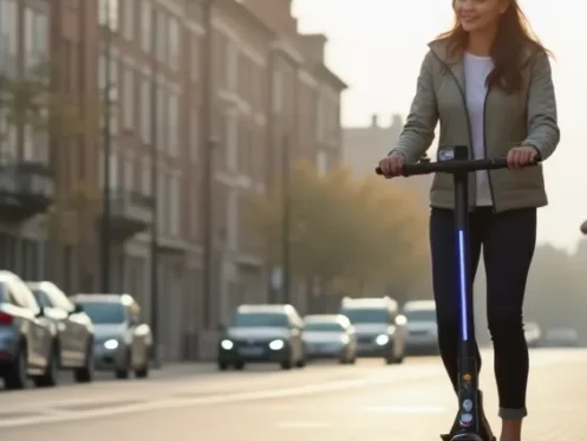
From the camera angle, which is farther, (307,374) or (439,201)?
(307,374)

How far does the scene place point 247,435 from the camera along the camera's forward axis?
18.9 metres

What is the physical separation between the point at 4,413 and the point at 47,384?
45.3 feet

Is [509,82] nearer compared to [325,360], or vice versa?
[509,82]

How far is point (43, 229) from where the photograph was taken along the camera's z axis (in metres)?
65.8

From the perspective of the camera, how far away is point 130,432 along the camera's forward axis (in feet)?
63.6

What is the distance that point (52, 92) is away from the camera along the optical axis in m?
59.1

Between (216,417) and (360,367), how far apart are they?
3866cm

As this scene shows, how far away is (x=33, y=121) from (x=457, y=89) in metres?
49.0

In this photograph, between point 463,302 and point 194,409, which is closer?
point 463,302

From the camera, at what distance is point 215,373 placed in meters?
53.4

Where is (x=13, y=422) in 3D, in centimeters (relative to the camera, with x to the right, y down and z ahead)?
(-241, 174, 2142)

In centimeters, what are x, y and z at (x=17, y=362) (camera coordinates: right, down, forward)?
(-384, 197, 3452)

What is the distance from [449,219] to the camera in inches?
367

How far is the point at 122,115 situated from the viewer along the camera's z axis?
78.4 meters

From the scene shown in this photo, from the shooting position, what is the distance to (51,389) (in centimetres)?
3533

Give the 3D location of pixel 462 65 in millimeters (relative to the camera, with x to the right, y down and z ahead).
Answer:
(648, -594, 9589)

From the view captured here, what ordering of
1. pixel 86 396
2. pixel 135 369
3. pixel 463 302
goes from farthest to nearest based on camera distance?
pixel 135 369 > pixel 86 396 > pixel 463 302

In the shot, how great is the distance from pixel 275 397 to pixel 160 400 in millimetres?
1794

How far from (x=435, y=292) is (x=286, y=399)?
776 inches

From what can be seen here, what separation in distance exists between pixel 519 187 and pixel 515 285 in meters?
0.37

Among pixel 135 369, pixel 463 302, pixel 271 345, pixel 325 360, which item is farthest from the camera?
pixel 325 360

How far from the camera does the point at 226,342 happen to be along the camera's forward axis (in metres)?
58.4
